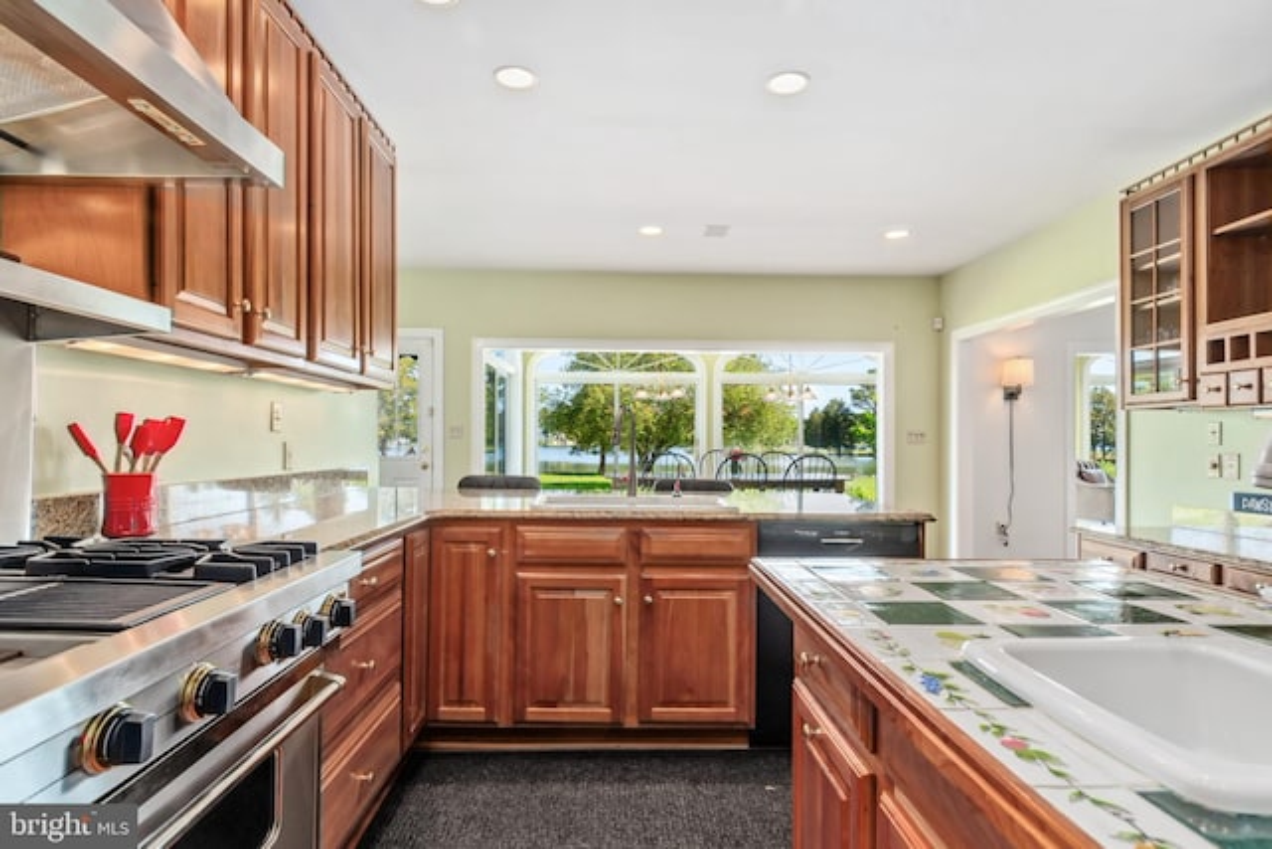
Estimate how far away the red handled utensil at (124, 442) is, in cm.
168.9
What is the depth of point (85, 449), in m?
1.61
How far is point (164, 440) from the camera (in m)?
1.78
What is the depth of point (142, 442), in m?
1.72
